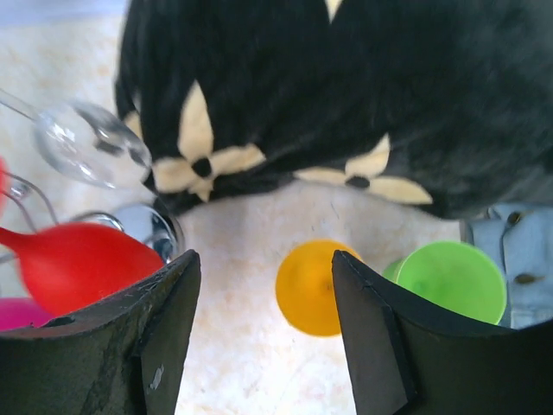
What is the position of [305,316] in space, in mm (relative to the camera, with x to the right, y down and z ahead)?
(25, 91, 289)

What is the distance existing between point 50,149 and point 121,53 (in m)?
0.19

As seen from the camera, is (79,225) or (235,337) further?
(235,337)

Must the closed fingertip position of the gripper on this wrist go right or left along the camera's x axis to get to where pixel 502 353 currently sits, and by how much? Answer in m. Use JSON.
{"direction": "right", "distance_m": 0.035}

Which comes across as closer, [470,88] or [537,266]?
[470,88]

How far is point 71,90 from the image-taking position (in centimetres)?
59.3

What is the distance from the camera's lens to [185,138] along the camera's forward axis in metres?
0.37

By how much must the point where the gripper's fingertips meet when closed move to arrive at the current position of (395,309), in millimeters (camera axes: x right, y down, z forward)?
(33, 4, -66)

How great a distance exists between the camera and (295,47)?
0.31 meters

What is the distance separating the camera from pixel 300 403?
1.394 feet

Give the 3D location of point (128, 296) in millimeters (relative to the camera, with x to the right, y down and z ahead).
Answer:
(-41, 24, 92)

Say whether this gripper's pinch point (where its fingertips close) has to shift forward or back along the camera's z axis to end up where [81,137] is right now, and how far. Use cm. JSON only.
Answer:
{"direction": "forward", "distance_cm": 12.4}

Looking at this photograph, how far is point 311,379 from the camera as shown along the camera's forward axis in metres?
0.43

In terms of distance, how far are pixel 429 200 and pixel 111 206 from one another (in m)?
0.46

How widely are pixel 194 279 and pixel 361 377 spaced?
7.2cm

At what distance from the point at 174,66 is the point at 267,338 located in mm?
348

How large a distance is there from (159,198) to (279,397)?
0.29 meters

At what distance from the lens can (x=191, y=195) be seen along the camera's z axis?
0.45 metres

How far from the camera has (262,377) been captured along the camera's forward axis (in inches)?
17.29

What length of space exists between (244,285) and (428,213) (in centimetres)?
25.6

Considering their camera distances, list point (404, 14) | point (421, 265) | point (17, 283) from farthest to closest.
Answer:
1. point (17, 283)
2. point (421, 265)
3. point (404, 14)

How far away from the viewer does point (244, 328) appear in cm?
45.6

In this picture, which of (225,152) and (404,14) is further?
(225,152)

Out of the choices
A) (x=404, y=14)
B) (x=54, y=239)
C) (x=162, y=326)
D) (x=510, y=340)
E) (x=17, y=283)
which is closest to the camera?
(x=510, y=340)

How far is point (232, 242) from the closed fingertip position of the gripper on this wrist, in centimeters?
34.1

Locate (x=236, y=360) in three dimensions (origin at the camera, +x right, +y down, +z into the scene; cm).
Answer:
(-5.3, 19.9, 44.9)

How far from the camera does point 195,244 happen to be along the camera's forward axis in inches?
19.41
